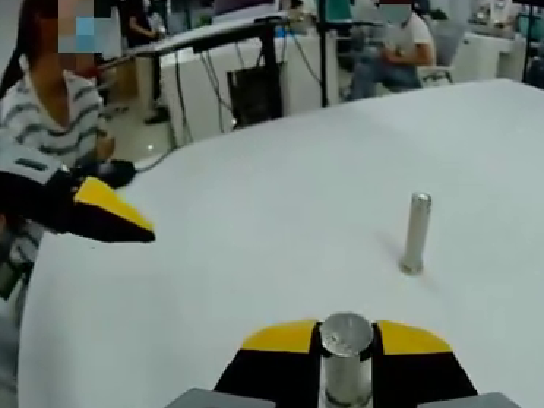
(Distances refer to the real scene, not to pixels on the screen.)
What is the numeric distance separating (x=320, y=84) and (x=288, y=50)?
31.0 centimetres

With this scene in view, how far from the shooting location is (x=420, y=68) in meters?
1.729

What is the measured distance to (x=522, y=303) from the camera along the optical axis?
15.5 cm

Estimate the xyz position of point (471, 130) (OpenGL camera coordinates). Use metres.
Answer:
(0.304, 0.113, -0.396)

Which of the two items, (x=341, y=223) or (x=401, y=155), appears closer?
(x=341, y=223)

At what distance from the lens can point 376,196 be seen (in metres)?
0.292

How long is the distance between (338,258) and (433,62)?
80.45 inches

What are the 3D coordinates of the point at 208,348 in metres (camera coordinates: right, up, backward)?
(-0.045, -0.092, -0.183)

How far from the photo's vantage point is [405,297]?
18.9 cm

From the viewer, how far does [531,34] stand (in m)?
2.209

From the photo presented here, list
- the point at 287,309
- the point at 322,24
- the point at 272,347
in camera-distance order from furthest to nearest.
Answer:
1. the point at 322,24
2. the point at 287,309
3. the point at 272,347

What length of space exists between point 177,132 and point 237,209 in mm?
1892

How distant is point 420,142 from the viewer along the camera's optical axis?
1.247 ft

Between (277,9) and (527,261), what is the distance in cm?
54.3

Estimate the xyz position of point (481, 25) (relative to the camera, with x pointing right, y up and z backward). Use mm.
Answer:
(2829, 2550, -3079)

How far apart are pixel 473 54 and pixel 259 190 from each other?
3.240 metres

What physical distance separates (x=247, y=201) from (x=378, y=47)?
6.622 feet

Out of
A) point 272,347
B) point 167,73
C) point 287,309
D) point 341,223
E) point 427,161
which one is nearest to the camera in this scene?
point 272,347

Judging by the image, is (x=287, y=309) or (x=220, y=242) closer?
(x=287, y=309)

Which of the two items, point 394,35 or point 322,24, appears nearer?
point 322,24

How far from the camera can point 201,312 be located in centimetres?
20.9

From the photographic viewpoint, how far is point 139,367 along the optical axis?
0.173 meters

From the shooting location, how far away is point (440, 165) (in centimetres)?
32.3
